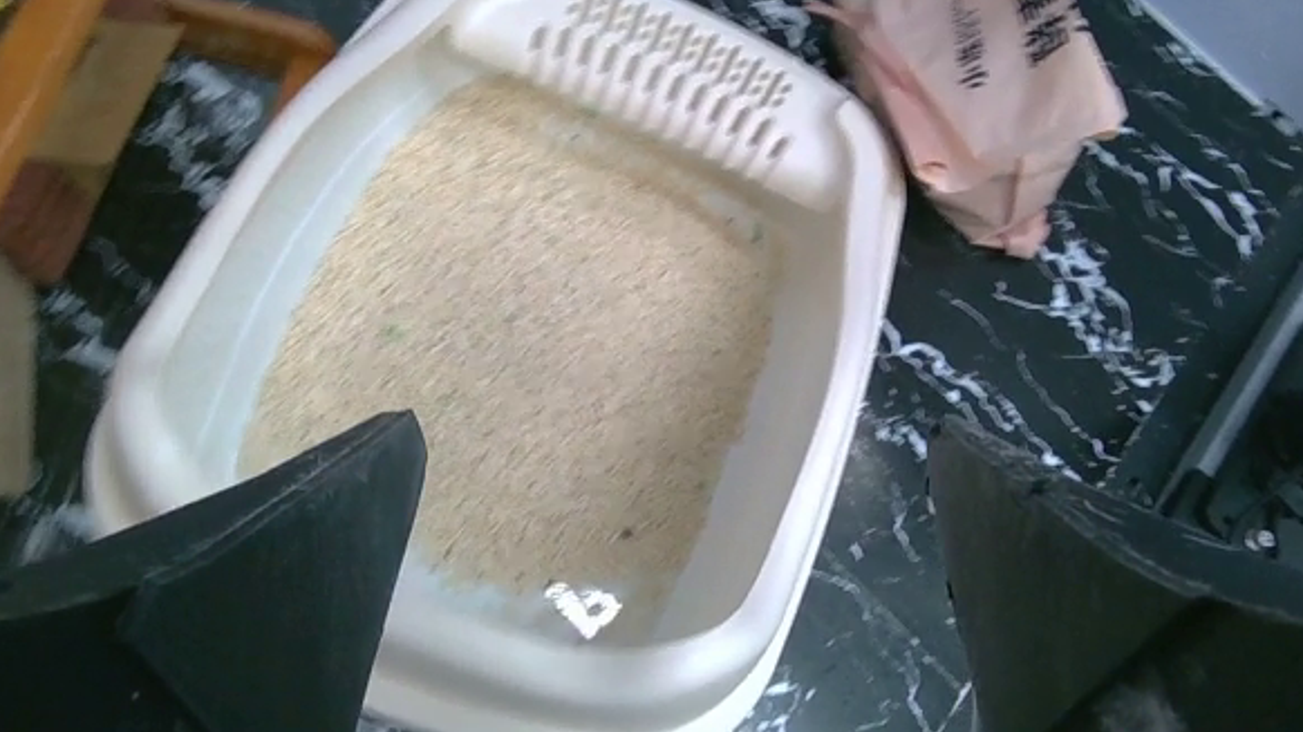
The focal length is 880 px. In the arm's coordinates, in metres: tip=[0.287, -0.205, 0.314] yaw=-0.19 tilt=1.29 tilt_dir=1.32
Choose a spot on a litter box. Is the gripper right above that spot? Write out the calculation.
Litter box: at (475, 674)
Spot straight below the gripper: (530, 611)
Error right in the image ≈ -0.025 m
Error up in the image ≈ -0.033 m
Image right, in the arm's axes = (cos(yaw), sin(yaw)) = (cos(-0.19), sin(-0.19)) = (0.982, -0.189)
Image up, in the arm's axes = (-sin(yaw), cos(yaw)) = (0.189, 0.982)
Move = error right · image right + error up · image up = -0.025 · (0.982, -0.189) + (-0.033) · (0.189, 0.982) = (-0.031, -0.028) m
Goal = tip + move = (0.287, -0.205) + (-0.031, -0.028) = (0.256, -0.233) m
Length of the move = √((-0.031)² + (-0.028)²) = 0.042 m
Lined up (within 0.02 m)? 0.042 ≥ 0.02, so no
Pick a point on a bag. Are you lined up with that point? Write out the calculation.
Bag: at (961, 34)
Spot straight below the gripper: (530, 611)
Error right in the image ≈ 0.197 m
Error up in the image ≈ 0.290 m
Image right, in the arm's axes = (cos(yaw), sin(yaw)) = (cos(-0.19), sin(-0.19)) = (0.982, -0.189)
Image up, in the arm's axes = (-sin(yaw), cos(yaw)) = (0.189, 0.982)
Move = error right · image right + error up · image up = 0.197 · (0.982, -0.189) + 0.290 · (0.189, 0.982) = (0.248, 0.248) m
Goal = tip + move = (0.287, -0.205) + (0.248, 0.248) = (0.535, 0.043) m
Length of the move = √(0.248² + 0.248²) = 0.351 m
Lined up (within 0.02 m)? 0.351 ≥ 0.02, so no
